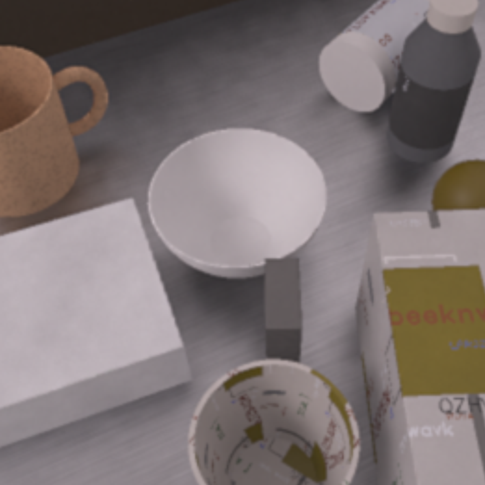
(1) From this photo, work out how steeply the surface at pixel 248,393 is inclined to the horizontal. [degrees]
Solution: 81°.
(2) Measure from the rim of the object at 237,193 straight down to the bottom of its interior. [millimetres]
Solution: 53mm.
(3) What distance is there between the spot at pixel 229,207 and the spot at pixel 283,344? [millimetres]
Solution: 145mm.
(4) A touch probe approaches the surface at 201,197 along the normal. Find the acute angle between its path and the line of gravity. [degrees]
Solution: 49°.
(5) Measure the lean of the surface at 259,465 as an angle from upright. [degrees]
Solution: 90°.
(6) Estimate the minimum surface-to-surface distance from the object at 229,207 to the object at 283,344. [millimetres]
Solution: 7mm.
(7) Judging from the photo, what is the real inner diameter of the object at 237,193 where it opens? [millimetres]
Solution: 112mm.
